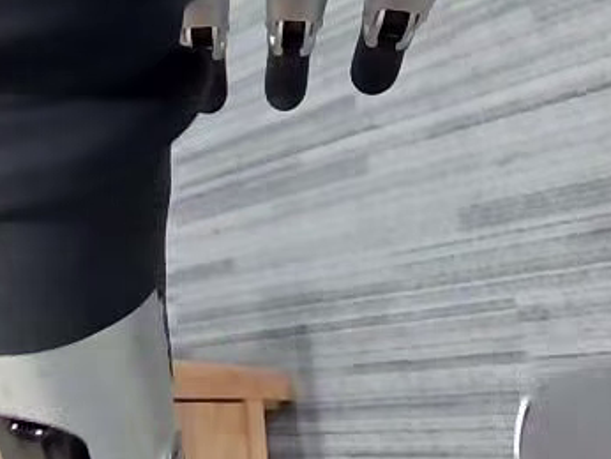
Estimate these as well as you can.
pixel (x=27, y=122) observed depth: 5 cm
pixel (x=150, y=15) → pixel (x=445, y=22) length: 70 cm
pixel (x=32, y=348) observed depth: 6 cm
